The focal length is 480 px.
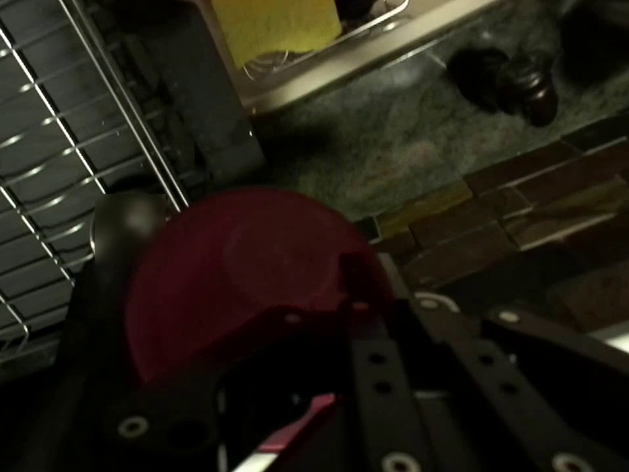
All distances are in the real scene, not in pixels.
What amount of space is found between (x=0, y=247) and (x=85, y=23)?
0.27 meters

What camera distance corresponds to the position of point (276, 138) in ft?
1.57

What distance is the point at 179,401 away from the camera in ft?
0.29

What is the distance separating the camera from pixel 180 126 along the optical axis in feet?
1.46

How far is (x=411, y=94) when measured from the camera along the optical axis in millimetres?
469

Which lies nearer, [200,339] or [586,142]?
[200,339]

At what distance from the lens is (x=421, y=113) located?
0.48 m

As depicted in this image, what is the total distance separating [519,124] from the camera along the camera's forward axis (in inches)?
19.25

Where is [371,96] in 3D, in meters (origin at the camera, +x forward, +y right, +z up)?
(0.468, 0.054, 0.134)

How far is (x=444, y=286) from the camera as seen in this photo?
0.40 m

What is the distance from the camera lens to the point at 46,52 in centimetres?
39.6

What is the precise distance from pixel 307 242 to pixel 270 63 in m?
0.39

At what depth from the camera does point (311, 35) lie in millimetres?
486

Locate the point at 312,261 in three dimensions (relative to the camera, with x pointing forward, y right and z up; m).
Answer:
(0.166, -0.001, -0.009)

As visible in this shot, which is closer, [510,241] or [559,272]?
[559,272]

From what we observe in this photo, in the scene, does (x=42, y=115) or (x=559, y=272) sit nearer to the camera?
(x=559, y=272)

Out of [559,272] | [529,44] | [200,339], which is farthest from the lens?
[529,44]

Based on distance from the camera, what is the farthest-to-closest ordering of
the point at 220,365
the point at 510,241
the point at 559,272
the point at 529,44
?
the point at 529,44, the point at 510,241, the point at 559,272, the point at 220,365

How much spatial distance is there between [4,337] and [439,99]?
54.2 cm

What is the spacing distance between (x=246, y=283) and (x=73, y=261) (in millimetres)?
408

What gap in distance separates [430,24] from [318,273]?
0.38 meters

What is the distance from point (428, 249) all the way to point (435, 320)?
0.33 metres

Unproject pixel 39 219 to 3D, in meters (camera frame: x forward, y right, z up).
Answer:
(0.469, -0.280, 0.017)
